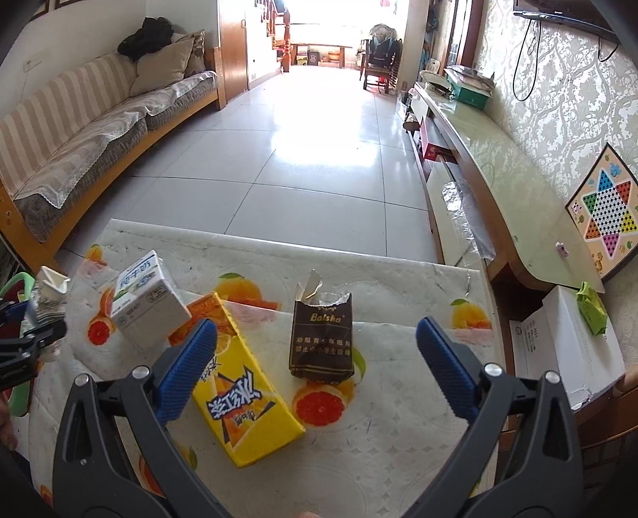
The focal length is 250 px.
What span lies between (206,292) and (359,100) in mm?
2394

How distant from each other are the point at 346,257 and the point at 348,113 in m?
1.849

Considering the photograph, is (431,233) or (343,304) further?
(431,233)

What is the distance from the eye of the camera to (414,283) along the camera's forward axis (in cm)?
24.4

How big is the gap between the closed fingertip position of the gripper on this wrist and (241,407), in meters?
0.085

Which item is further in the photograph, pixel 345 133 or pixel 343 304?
pixel 345 133

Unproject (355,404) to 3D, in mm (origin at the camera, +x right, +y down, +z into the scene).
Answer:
(31, 125, 168)

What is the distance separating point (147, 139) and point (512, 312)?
173.2 cm

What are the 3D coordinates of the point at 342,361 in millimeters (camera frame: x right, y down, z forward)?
(19, 83, 168)

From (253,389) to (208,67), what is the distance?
218.7 centimetres

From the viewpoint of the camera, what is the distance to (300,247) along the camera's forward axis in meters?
0.266

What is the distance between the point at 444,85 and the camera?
3.679ft

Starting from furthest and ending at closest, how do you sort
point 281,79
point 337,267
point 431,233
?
point 281,79 > point 431,233 > point 337,267

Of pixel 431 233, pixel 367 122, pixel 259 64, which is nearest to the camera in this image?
pixel 431 233

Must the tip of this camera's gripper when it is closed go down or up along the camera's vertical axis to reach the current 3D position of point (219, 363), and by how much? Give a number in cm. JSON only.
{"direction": "down", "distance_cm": 4.5}

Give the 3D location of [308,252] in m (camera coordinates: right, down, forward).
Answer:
(-0.009, 0.003, 0.264)

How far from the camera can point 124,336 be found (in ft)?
0.397

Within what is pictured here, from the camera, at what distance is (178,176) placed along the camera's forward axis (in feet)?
3.611

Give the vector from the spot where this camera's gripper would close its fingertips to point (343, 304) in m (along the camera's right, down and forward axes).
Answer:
(0.020, 0.009, 0.069)

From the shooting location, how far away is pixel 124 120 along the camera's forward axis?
0.821 m

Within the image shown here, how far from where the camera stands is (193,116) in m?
1.694

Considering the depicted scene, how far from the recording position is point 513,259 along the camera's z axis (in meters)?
0.359

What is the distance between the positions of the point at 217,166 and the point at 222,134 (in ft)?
1.450

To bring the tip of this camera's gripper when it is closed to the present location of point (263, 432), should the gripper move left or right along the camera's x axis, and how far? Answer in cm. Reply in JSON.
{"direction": "left", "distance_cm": 3.5}

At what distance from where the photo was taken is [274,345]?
199 millimetres

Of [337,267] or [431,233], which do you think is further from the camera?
[431,233]

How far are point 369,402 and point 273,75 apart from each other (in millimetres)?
3624
